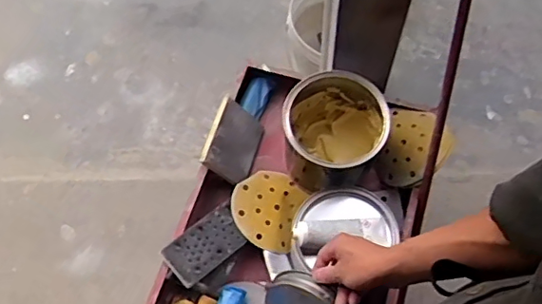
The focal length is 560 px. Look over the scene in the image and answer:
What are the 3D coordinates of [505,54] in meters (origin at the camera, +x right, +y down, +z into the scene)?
(0.721, -0.300, 1.714)

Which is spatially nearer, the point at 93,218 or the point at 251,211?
the point at 251,211

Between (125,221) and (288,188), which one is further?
(125,221)

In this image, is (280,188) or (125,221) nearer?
(280,188)

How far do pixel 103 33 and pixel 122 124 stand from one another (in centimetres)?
31.4

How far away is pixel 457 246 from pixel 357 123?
1.165 ft

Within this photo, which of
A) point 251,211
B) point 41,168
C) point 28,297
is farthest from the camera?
point 41,168

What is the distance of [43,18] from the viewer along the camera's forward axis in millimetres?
1762

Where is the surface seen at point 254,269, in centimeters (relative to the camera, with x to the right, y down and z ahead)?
(-2.5, 17.8, 84.4)

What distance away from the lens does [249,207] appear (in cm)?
86.3

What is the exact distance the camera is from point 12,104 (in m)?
1.703

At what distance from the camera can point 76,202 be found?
5.231 ft

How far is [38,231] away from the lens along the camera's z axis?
1.553 m

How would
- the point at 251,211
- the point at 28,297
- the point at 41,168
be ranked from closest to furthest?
the point at 251,211 → the point at 28,297 → the point at 41,168

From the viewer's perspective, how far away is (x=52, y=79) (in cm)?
172.4

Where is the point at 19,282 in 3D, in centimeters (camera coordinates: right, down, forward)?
(-67.3, 35.0, 149.0)

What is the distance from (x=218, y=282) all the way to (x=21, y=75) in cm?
120.0

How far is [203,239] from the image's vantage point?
2.711ft

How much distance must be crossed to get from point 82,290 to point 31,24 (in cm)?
86.2

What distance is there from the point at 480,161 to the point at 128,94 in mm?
1058

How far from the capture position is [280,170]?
3.060ft

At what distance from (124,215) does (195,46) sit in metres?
0.579

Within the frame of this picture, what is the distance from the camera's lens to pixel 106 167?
1.664 metres
